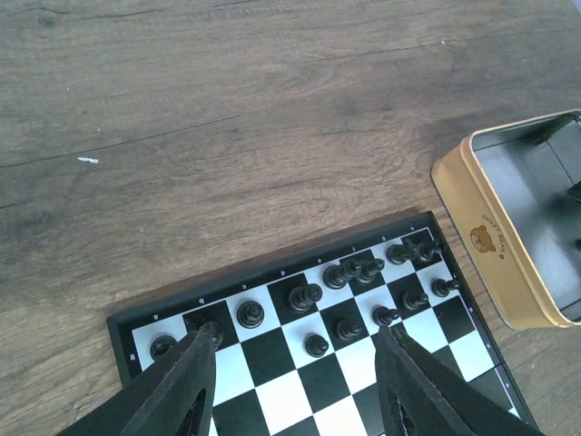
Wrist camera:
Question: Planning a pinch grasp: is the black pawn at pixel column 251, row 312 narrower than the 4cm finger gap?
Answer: yes

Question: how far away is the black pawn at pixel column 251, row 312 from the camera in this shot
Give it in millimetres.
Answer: ~249mm

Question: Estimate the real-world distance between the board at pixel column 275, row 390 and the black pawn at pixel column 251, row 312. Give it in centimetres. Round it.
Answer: ~6cm

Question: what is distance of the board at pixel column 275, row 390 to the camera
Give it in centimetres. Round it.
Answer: ~24cm

